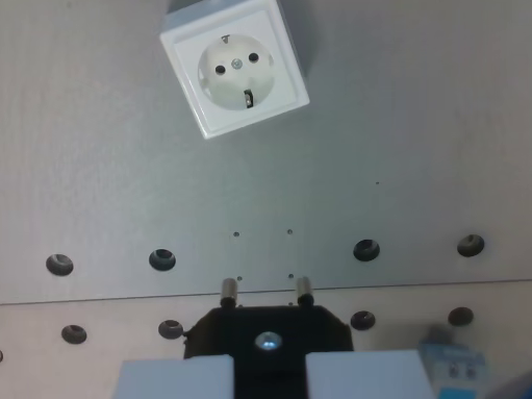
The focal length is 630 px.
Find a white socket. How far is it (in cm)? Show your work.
Pixel: (227, 43)
Opposite edges: (178, 77), (290, 39)
Size in the image = sqrt((290 - 178)^2 + (77 - 39)^2) = 118 px
Actual size ≈ 5.9 cm
Depth = focal length * actual size / size in the image = 630 * 5.9 / 118 = 31.5 cm
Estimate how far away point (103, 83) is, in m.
0.370
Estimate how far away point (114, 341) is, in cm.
46.4
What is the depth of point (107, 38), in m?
0.357
